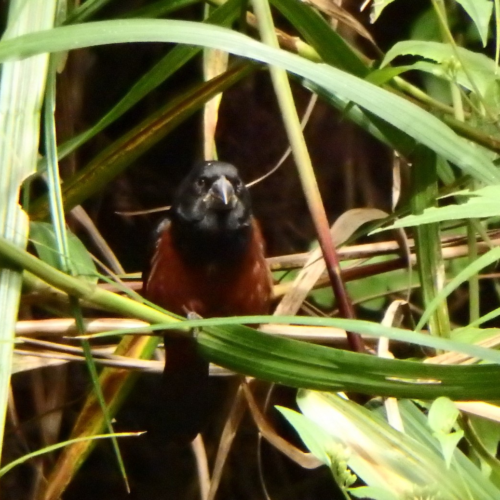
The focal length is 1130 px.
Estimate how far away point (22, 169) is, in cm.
30.7
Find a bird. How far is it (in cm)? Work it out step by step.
Location: (202, 283)
Edge pixels: (175, 441), (223, 163)
Span in pixels = sqrt((223 - 175)**2 + (441 - 163)**2) = 282 px
True span ~ 10.8 cm
Distance = focal length * true span / span in pixels = 1130 * 10.8 / 282 = 43.3 cm
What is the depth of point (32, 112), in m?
0.31
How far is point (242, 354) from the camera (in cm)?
30.4
